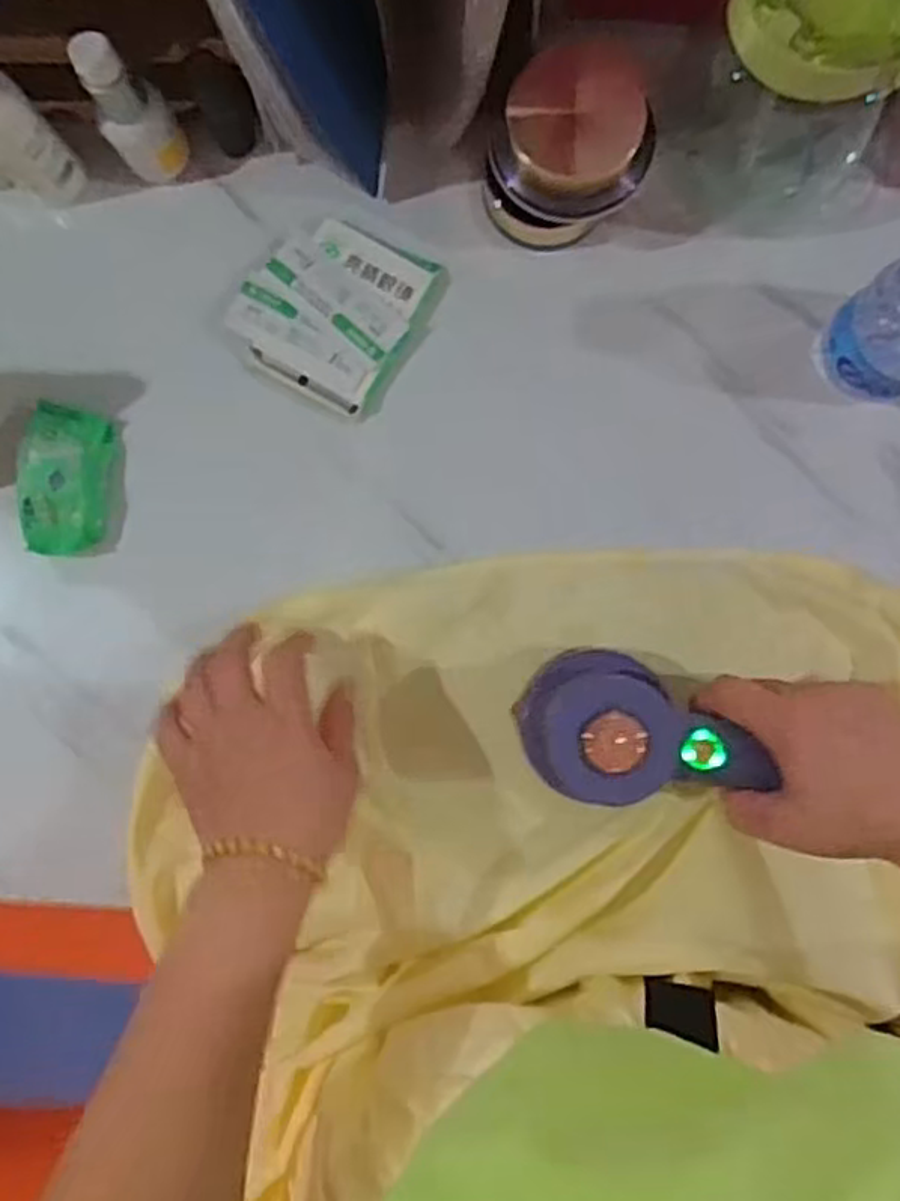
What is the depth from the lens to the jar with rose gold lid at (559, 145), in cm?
52.1
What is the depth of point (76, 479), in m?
0.552
